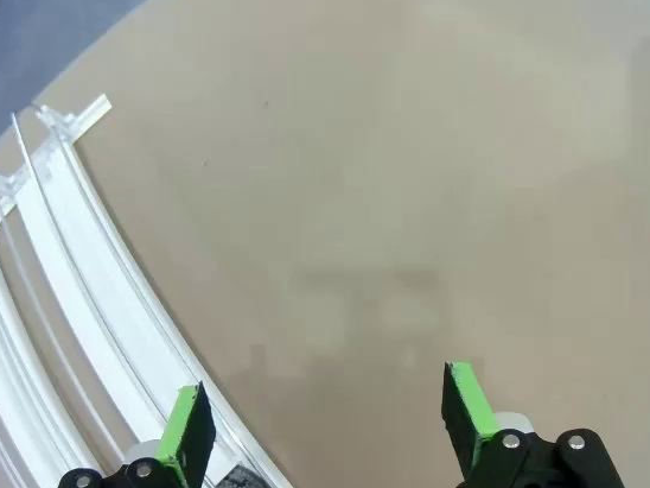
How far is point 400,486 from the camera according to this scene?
0.223 metres

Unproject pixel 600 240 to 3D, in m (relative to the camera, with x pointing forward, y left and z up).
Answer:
(0.234, -0.175, 0.004)

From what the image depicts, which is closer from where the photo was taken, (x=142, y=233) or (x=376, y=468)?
(x=376, y=468)

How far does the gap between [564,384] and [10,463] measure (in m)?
0.414

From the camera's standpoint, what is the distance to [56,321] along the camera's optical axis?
262 millimetres

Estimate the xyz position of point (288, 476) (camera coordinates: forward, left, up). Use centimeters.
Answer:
(23.0, 2.1, -13.9)

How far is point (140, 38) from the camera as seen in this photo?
0.296 metres

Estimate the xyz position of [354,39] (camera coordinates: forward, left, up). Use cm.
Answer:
(27.4, -2.1, 14.1)

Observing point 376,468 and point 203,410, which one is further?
point 376,468

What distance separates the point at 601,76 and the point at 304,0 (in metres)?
0.226

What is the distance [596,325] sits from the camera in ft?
0.742

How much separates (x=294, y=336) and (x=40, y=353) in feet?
0.632

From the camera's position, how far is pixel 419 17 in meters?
0.273

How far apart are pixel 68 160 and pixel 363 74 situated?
0.736 feet

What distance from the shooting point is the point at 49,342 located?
26.0 centimetres

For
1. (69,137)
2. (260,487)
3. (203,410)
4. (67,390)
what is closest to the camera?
(203,410)

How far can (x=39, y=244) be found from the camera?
27.3 cm

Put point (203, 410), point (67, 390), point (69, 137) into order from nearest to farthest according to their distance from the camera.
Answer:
point (203, 410) < point (67, 390) < point (69, 137)

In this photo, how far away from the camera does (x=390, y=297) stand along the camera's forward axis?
9.57 inches

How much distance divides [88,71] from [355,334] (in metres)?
0.293

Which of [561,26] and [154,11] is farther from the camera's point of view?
[154,11]

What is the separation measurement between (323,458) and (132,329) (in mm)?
144

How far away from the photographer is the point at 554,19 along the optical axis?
0.862 ft
